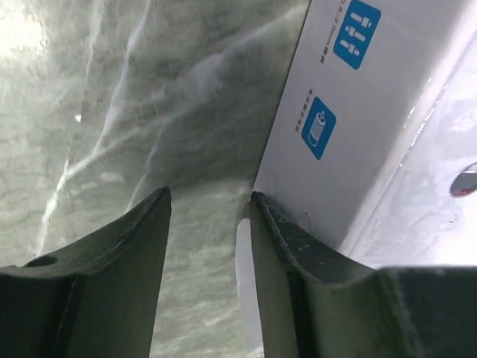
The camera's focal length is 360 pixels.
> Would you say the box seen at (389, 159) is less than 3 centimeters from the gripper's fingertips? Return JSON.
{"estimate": false}
